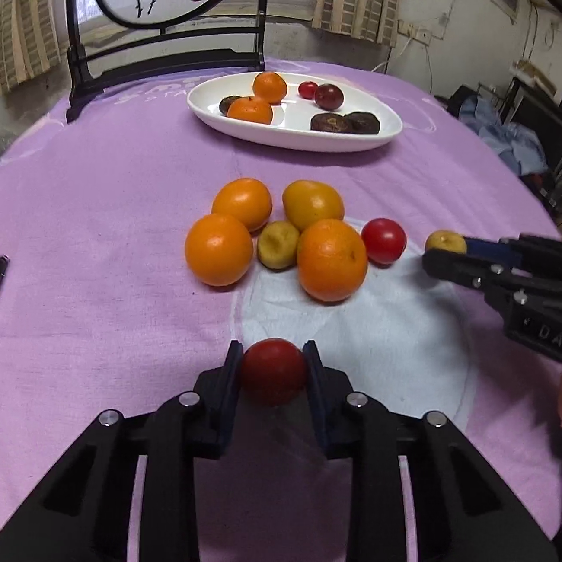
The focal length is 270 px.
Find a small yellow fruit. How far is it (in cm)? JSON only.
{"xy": [276, 247], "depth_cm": 14.4}
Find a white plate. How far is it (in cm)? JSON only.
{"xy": [288, 131], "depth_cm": 18.5}
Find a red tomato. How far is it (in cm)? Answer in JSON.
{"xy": [274, 367], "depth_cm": 10.2}
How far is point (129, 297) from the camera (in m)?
0.138
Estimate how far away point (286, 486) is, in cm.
9.4
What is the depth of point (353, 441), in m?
0.064
